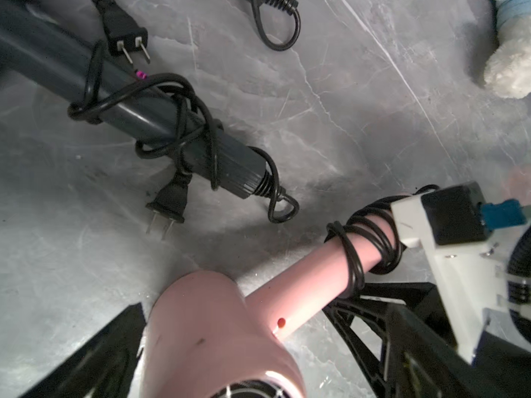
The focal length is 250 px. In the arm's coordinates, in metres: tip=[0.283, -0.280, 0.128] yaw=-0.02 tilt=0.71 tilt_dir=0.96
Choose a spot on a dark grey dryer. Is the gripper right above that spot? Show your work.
Dark grey dryer: pixel (40, 52)
Spot straight below the gripper: (207, 258)
Gap right in the image ≈ -0.095 m
Gap up in the image ≈ 0.112 m
Image right, in the arm's axes = (cos(yaw), sin(yaw)) = (cos(-0.02), sin(-0.02)) = (1.000, -0.020)
Image up, in the arm's axes = (-sin(yaw), cos(yaw)) = (0.020, 1.000)
Move = gap right × image right + gap up × image up = -0.095 × (1.000, -0.020) + 0.112 × (0.020, 1.000) = (-0.093, 0.114) m
New position = tip + move = (0.283, -0.280) + (-0.093, 0.114) = (0.190, -0.166) m
Length of the move = √((-0.093)² + 0.114²) = 0.147 m
Lined up (within 0.02 m)? 0.147 ≥ 0.02, so no
